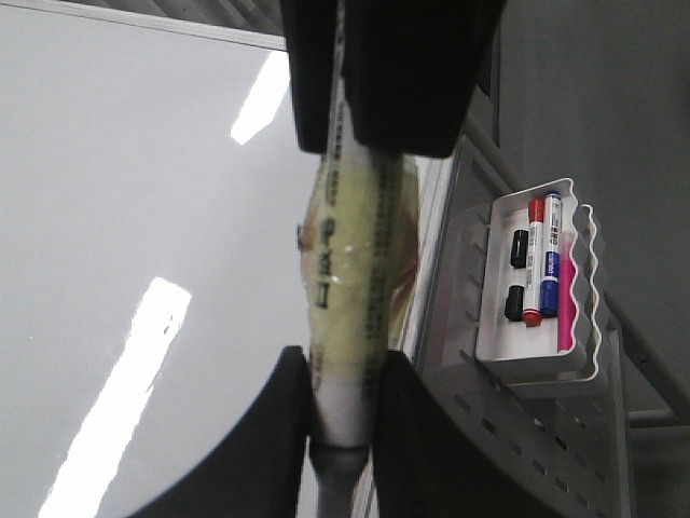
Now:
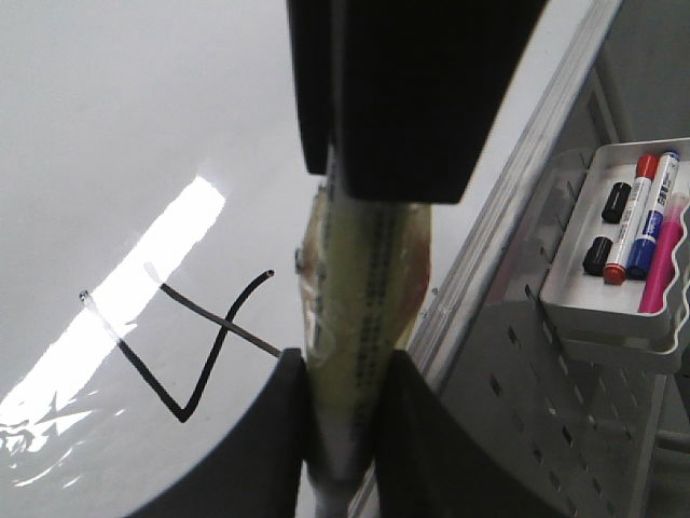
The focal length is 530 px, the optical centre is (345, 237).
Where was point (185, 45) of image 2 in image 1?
[108, 247]
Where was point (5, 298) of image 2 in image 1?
out of view
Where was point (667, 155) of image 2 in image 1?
[550, 197]
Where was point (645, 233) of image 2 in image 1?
[547, 274]
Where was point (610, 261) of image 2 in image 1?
[526, 307]
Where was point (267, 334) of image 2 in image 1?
hidden
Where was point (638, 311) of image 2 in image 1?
[557, 349]
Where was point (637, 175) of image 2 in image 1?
[531, 220]
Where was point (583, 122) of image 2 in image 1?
[473, 186]
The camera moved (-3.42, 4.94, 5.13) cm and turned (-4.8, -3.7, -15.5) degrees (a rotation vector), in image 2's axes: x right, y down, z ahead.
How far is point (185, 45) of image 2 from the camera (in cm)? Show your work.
In image 1: (108, 247)
Lens distortion: small
With the camera's turn undone = (108, 247) rotated by (4.8, 3.7, 15.5) degrees = (158, 145)
Disparity in y = 145 − 45 = 100 px
Pixels from centre = 145 − 237 = -92 px
Depth = (focal length × move down − pixels from centre × move ahead) / disparity = (530 × 4.94 − (-92) × 5.13) / 100 = (2618.2 − (-471.96)) / 100 = 3090.16 / 100 = 30.9 cm
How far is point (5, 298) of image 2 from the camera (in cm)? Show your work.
In image 1: out of view, so can't triangulate
Estimated depth ≈ 21.9 cm
